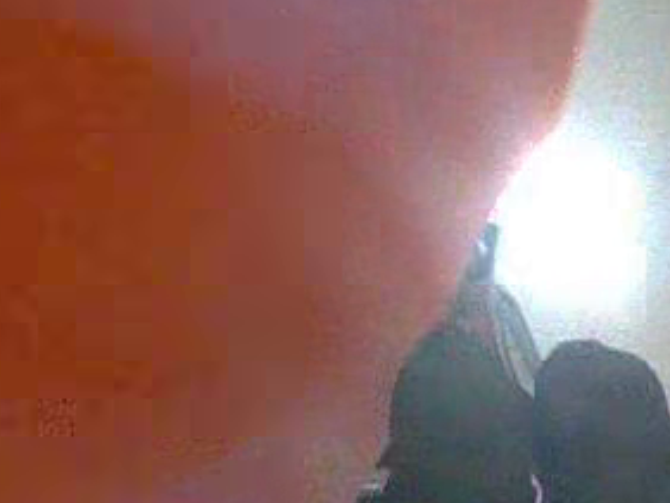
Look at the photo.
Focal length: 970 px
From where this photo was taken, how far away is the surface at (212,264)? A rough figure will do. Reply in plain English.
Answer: That's 0.10 m.
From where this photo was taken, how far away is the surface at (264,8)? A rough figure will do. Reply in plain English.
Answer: That's 0.10 m.
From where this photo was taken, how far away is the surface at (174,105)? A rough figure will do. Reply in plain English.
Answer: That's 0.10 m.
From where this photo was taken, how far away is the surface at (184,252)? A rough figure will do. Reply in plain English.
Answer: That's 0.10 m.
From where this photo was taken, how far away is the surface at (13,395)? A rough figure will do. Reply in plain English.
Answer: That's 0.09 m.
